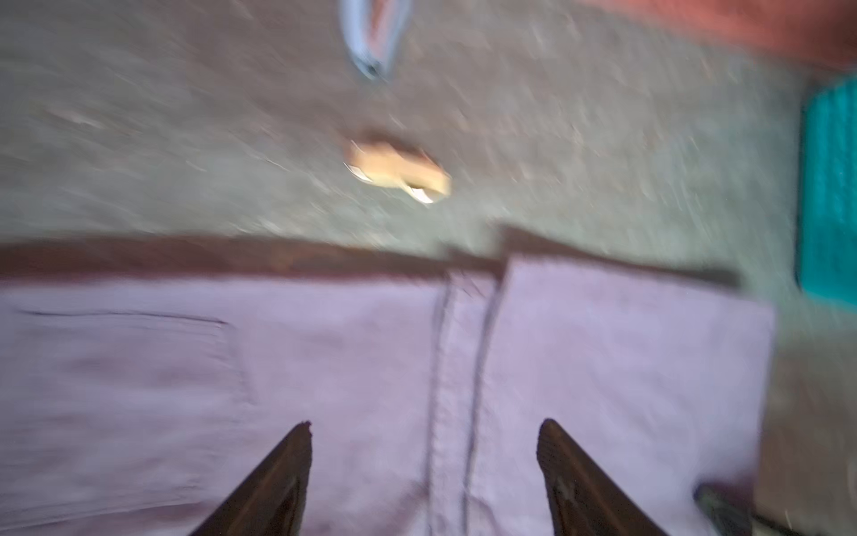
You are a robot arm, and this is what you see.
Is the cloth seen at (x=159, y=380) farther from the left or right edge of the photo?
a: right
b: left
a
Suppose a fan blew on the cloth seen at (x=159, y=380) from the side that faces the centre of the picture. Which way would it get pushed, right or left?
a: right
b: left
b
